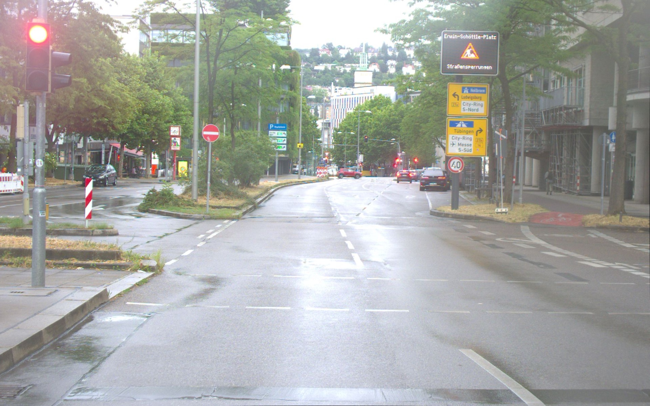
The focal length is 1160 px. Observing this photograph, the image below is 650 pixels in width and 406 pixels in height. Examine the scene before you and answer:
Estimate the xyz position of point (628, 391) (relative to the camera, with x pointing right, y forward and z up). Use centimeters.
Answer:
(225, 854, -141)

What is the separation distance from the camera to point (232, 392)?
8098mm

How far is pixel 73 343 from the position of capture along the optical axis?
10.7 m

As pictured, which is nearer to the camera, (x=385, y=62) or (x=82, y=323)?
(x=82, y=323)

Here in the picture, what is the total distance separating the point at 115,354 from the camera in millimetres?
10048

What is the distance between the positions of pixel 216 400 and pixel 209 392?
431 mm

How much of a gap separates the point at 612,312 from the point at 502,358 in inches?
160

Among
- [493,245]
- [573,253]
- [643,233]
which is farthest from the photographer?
[643,233]

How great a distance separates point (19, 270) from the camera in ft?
56.7

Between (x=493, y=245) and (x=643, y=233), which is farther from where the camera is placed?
(x=643, y=233)

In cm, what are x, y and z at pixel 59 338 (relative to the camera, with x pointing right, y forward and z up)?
(-240, 1056, -126)

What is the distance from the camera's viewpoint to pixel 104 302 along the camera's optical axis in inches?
502

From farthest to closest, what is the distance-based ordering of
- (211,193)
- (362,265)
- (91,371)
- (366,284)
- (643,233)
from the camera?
1. (211,193)
2. (643,233)
3. (362,265)
4. (366,284)
5. (91,371)

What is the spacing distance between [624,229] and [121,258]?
67.2ft

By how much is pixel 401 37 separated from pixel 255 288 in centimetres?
3010

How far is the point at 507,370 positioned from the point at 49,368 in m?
3.70

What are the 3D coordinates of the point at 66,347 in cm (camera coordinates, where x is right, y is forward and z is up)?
(-236, 1065, -136)

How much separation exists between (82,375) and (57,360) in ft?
2.94

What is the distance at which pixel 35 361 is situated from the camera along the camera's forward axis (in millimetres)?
9740

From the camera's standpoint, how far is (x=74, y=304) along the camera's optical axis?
1222cm

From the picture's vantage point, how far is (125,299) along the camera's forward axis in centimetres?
1394

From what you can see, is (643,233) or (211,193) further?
(211,193)

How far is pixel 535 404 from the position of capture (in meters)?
8.03
